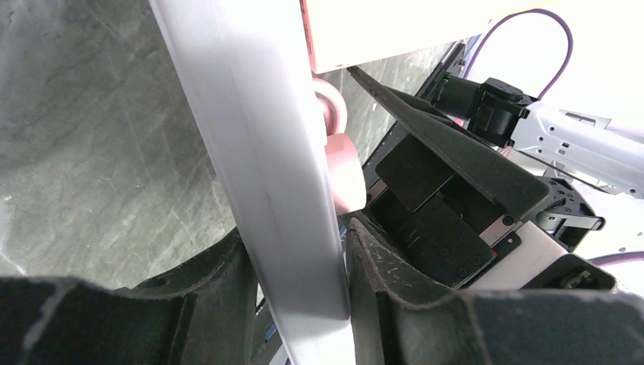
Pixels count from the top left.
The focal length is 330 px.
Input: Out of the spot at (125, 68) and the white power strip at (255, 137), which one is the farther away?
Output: the spot at (125, 68)
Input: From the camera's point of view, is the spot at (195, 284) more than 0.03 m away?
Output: yes
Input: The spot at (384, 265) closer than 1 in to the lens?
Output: no
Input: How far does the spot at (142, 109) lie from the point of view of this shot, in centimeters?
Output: around 16.3 cm
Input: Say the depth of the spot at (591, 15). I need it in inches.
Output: around 23.3 in
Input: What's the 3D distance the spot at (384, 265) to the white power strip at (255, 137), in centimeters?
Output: around 4.9 cm
